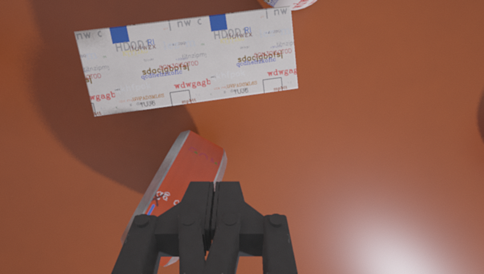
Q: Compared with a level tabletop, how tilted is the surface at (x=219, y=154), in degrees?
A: 76
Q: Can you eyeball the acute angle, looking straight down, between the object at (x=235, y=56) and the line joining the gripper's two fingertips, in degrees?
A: 8
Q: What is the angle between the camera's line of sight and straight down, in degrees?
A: 12
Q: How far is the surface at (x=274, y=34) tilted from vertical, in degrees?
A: 90
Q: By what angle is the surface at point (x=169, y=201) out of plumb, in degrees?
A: 75
